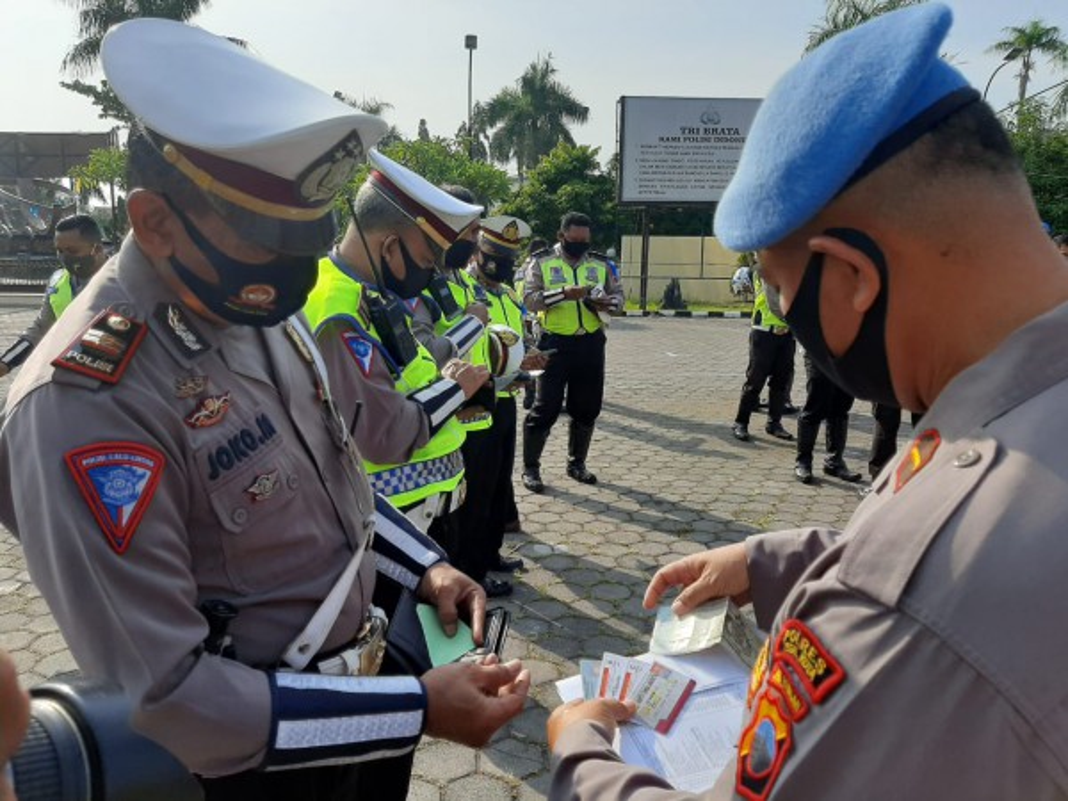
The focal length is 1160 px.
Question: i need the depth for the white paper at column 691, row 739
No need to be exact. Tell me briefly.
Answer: Estimated at 4 feet.

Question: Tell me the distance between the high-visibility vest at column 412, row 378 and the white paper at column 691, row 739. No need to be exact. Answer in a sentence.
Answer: My estimate is 3 feet.

